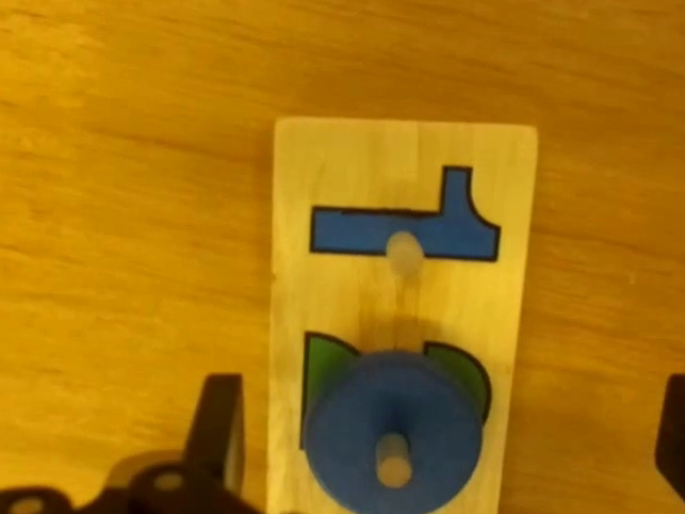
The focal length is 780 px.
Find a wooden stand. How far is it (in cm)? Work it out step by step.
Pixel: (370, 176)
Opposite edges: (272, 346), (514, 355)
Apparent size = sqrt((514 - 272)**2 + (355 - 346)**2) = 242 px
Actual size ~ 5.4 cm
Distance from the camera = focal length * actual size / apparent size = 780 * 5.4 / 242 = 17.4 cm
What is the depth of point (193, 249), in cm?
17.5
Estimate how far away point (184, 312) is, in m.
0.18
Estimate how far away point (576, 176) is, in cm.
16.6
